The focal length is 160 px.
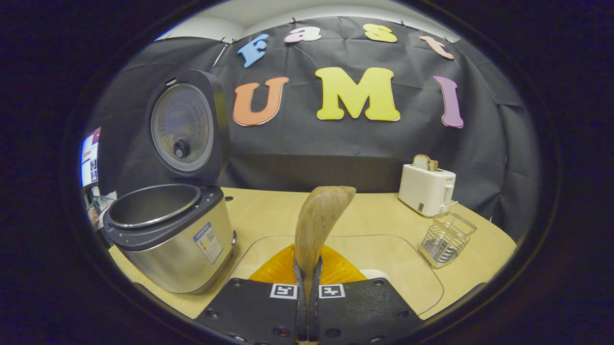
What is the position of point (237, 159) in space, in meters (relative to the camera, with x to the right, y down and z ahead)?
(-0.353, -0.164, 0.773)

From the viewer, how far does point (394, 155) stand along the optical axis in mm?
568

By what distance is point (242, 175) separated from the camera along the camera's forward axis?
31.36 inches

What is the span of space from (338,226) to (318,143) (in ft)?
1.349

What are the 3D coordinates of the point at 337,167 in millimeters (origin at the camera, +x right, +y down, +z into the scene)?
(141, -92, 653)

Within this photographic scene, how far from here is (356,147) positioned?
1.985 feet

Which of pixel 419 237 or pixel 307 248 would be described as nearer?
pixel 307 248

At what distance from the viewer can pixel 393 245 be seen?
0.934 feet

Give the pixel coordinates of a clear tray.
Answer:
(407, 268)

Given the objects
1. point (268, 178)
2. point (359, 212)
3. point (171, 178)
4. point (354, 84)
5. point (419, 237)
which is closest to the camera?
point (171, 178)

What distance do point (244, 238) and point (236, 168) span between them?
57.3cm

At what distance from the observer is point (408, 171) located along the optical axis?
492mm

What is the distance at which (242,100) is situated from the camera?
2.229ft

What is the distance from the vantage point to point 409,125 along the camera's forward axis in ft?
1.649

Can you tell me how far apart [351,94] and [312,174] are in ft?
1.440

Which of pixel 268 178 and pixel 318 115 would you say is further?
pixel 268 178

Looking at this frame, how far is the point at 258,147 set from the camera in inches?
28.24

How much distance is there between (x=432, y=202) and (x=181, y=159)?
662mm
